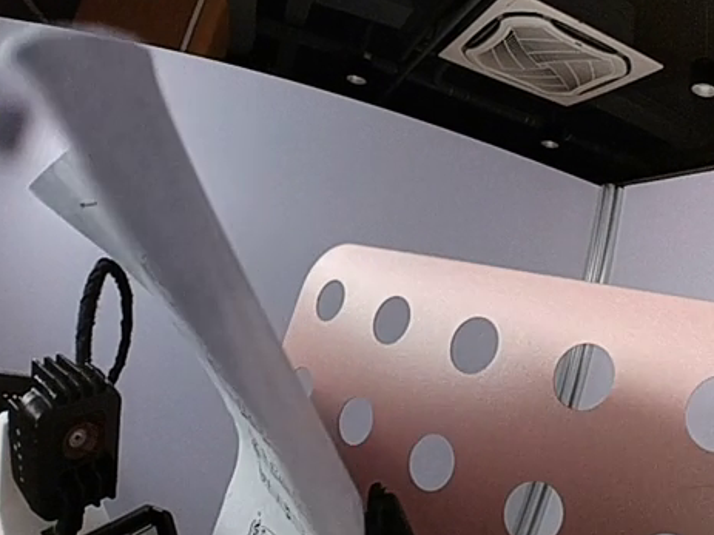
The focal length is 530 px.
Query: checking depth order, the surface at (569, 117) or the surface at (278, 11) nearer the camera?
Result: When the surface at (569, 117) and the surface at (278, 11) are compared by distance to the camera, the closer is the surface at (278, 11).
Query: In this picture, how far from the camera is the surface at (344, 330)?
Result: In this image, the depth of the surface at (344, 330) is roughly 24 centimetres.
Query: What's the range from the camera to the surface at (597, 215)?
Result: The surface at (597, 215) is at a depth of 83 centimetres.
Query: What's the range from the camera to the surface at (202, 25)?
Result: From the look of it, the surface at (202, 25) is 247 centimetres from the camera.
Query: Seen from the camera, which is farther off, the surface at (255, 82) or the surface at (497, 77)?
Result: Between the surface at (255, 82) and the surface at (497, 77), the greater distance from the camera belongs to the surface at (497, 77).
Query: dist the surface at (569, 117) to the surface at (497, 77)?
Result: The distance of the surface at (569, 117) from the surface at (497, 77) is about 83 centimetres.
